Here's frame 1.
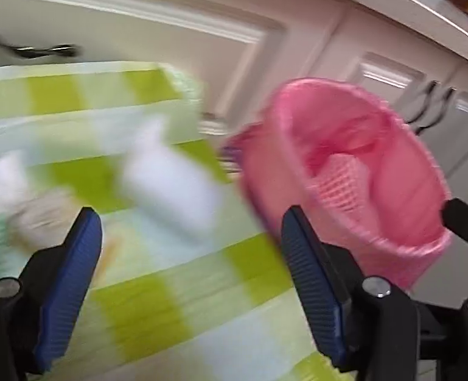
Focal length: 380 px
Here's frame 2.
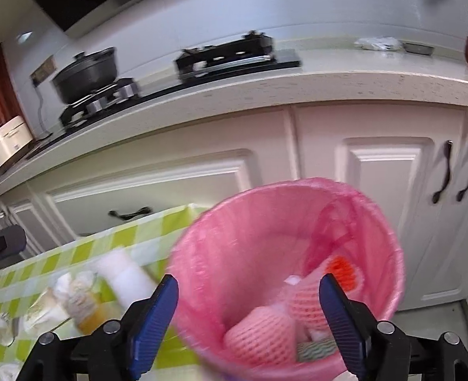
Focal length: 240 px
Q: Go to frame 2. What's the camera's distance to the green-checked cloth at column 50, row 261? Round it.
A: ~0.43m
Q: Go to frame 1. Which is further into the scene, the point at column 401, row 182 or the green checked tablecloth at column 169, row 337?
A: The point at column 401, row 182
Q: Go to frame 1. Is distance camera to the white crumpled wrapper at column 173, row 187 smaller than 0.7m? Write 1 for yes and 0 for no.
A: 1
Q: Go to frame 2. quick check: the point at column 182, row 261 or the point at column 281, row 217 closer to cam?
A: The point at column 182, row 261
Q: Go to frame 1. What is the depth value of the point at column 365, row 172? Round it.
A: ~0.47m
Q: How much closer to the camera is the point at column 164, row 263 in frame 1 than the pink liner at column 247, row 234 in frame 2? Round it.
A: 0.06m
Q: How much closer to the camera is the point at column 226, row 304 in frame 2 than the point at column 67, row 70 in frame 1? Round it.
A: 0.05m
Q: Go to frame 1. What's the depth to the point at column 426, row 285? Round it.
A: ~0.93m
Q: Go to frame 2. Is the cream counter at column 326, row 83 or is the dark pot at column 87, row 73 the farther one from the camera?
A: The dark pot
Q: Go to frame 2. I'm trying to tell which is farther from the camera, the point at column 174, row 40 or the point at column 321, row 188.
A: The point at column 174, row 40
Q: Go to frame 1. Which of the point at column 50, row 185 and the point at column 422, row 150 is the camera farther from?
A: The point at column 422, row 150
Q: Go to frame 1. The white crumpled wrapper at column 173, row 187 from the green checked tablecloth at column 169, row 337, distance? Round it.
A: ~0.11m
